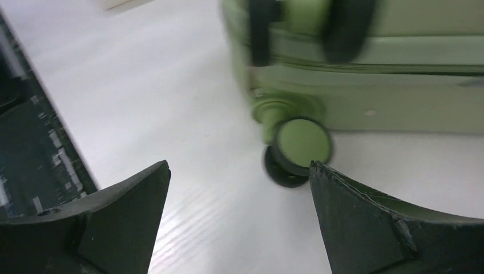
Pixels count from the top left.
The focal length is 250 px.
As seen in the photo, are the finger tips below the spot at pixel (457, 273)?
No.
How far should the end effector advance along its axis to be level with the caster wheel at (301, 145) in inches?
1.8 in.
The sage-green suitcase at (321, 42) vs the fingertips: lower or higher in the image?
Higher.
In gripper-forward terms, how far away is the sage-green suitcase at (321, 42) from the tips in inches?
0.7 in.
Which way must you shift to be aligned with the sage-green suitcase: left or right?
Right.
